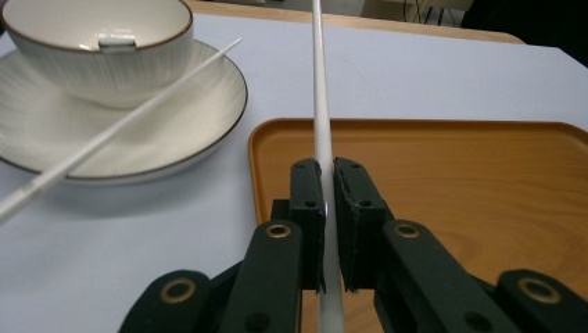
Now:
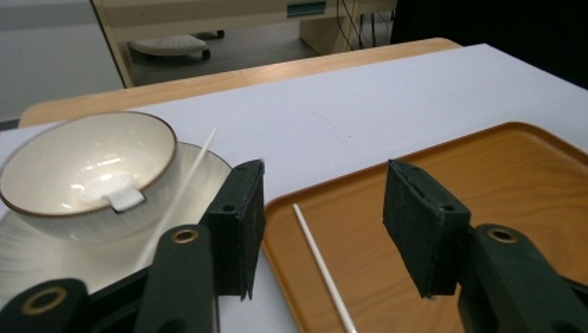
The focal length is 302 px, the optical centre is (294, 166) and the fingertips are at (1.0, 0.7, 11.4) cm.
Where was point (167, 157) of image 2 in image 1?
[174, 32]
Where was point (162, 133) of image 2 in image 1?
[180, 15]
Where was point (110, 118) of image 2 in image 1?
out of view
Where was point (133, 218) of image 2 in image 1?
[124, 77]
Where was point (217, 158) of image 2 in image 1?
[231, 65]
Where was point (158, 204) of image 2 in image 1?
[154, 76]
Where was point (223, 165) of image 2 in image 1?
[238, 76]
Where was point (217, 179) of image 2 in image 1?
[227, 85]
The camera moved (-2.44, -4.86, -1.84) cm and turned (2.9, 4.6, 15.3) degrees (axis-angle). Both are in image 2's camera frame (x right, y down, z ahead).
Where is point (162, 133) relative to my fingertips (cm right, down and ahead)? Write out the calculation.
Match in image 1: (180, 15)
Lens distortion: small
Corrected for the turn = (180, 15) rotated by (-2.9, -4.6, -15.3) degrees = (119, 67)
Shift in y = 67 - 133 = -66 px
Pixels from centre = 67 - 166 = -99 px
Depth = (focal length * move down - pixels from centre * move ahead) / shift = (302 * (-4.86) - (-99) * (-1.84)) / (-66) = (-1467.72 - 182.16) / (-66) = -1649.88 / (-66) = 25.0 cm
Right of the camera = (x - centre x) * depth / focal length = (162 - 294) * 25.0 / 302 = -10.9 cm
Down from the camera = (y - centre y) * depth / focal length = (133 - 166) * 25.0 / 302 = -2.7 cm
Offset = (right, down, depth) - fingertips = (-10.9, -2.7, 25.0) - (1.0, 0.7, 11.4) = (-11.9, -3.4, 13.6) cm
If I closed now, would that point be between the fingertips? no
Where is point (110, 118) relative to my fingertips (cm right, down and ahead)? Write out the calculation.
Match in image 1: out of view, so can't triangulate
Depth: about 25.2 cm
Right of the camera: about -15.5 cm
Down from the camera: about -4.1 cm
Offset = (right, down, depth) - fingertips = (-15.5, -4.1, 25.2) - (1.0, 0.7, 11.4) = (-16.5, -4.8, 13.8) cm
If I closed now, would that point be between the fingertips? no
